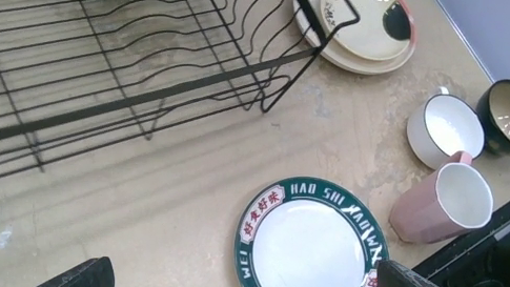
Question: From the wrist camera's view, which side of the pink mug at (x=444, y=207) faces toward the gripper: left or right?
Answer: left

Question: Would moving the gripper right in the camera's view bring it closer to the pink mug?
Answer: yes

